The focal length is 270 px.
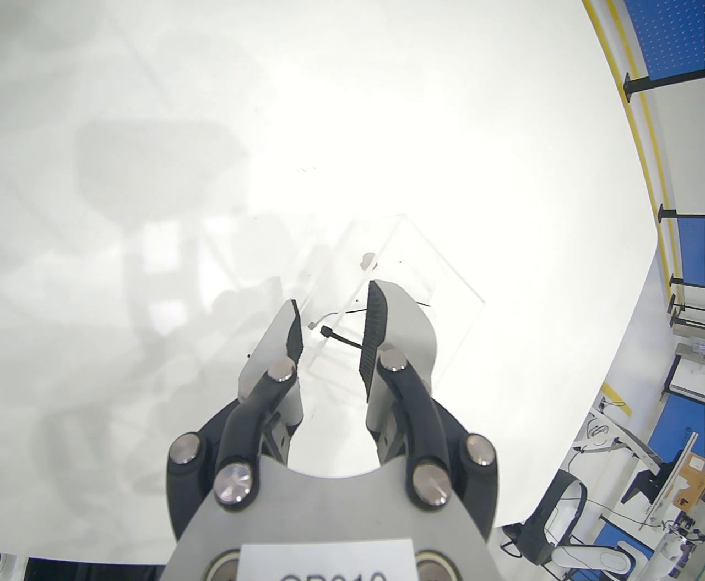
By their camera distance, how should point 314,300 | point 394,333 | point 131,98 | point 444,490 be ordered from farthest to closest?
point 314,300, point 131,98, point 394,333, point 444,490

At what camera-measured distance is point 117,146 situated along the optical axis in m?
0.113

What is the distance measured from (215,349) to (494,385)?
0.936 feet

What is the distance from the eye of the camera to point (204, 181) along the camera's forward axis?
0.433ft

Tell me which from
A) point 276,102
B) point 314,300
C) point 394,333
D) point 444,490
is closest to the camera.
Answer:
point 444,490

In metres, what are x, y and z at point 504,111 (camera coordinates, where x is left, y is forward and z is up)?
(-0.134, 0.228, 0.142)

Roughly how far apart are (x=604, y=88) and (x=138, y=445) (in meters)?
0.560

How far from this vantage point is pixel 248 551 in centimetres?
5.4

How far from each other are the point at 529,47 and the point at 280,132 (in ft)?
0.823

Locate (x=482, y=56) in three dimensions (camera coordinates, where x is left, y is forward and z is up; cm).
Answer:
(-10.5, 20.5, 17.2)

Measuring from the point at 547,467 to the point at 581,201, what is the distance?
0.410 meters

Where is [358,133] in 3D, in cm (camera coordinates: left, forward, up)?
(-0.6, 16.7, 8.9)

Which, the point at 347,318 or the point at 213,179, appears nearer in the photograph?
the point at 213,179

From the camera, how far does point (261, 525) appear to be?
2.22 inches

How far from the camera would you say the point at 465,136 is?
211 millimetres

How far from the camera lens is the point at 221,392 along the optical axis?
15.3cm

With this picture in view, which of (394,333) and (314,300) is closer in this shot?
(394,333)

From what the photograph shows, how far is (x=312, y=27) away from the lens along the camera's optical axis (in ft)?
0.468

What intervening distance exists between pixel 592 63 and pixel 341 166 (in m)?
0.358

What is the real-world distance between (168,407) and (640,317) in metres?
4.031

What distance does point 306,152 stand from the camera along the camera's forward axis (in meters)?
0.154

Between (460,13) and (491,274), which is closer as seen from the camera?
(460,13)

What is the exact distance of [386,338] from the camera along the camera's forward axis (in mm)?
91
